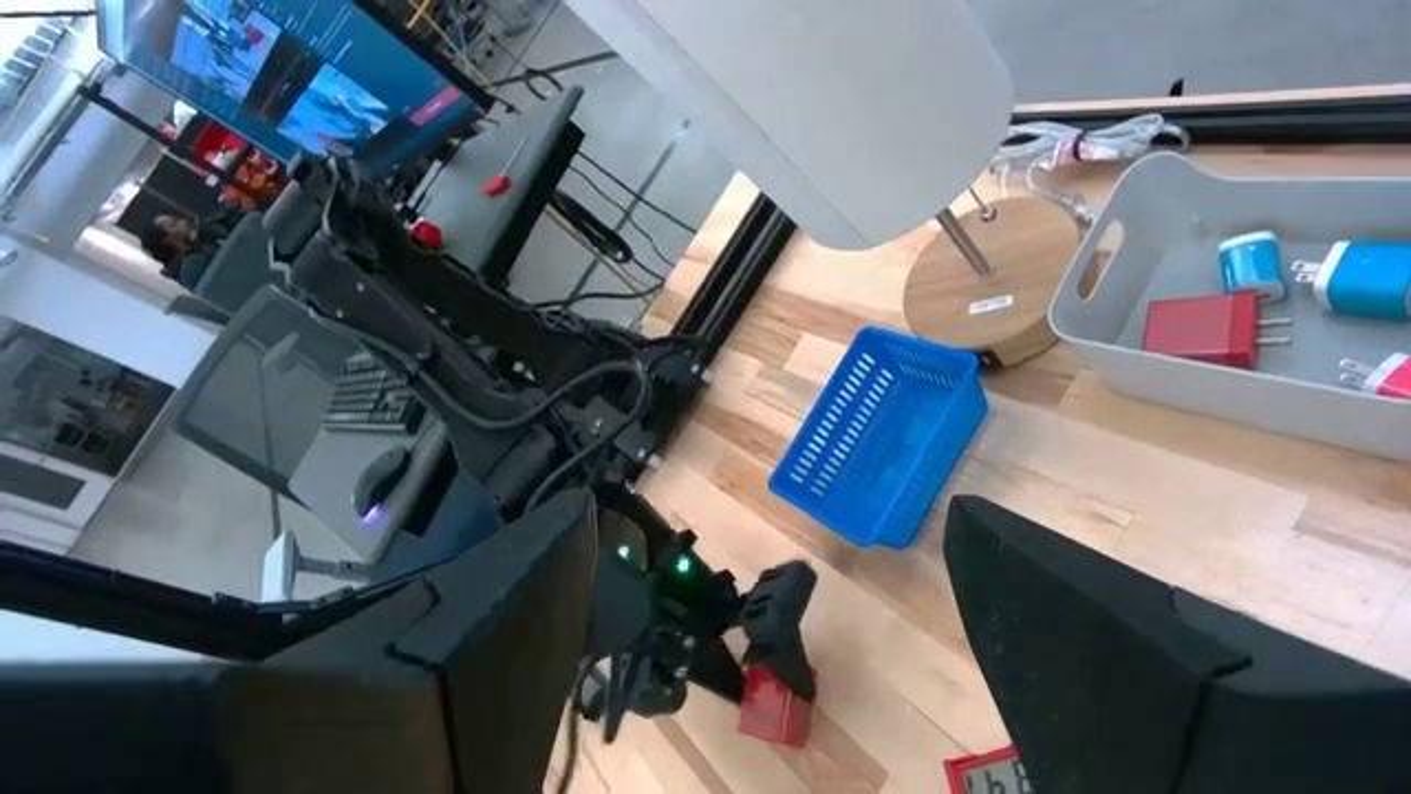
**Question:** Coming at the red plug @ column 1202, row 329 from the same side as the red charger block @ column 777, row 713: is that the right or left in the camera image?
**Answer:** left

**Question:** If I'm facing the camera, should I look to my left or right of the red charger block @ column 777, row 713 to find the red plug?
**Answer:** left

